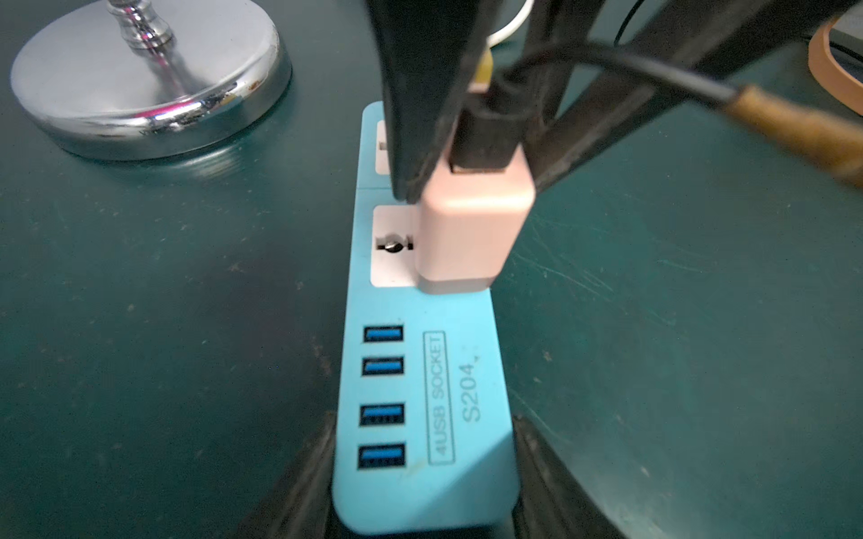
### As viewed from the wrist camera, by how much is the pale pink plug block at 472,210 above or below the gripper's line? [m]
up 0.067m

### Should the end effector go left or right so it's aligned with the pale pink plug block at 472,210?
right

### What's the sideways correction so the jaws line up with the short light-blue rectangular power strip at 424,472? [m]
left 0.001m

